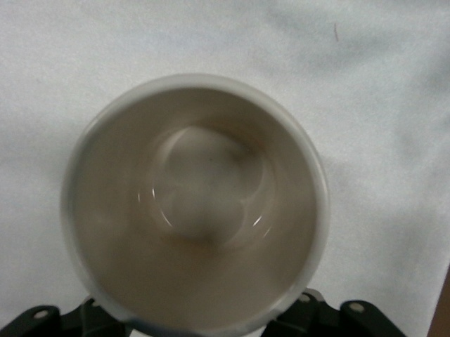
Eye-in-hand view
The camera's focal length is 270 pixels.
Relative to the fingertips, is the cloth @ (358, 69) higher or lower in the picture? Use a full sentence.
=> In the picture, the cloth @ (358, 69) appears higher than the fingertips.
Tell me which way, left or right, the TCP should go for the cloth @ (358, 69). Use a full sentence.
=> With respect to the fingers, the cloth @ (358, 69) is located on the right.
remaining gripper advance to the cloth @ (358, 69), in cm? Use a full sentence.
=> In the pointing direction, the distance still to close between the jaws and the cloth @ (358, 69) is 1.9 cm.
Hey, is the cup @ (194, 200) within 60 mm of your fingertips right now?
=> yes
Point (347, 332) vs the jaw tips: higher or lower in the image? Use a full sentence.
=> Point (347, 332) is lower in the image.
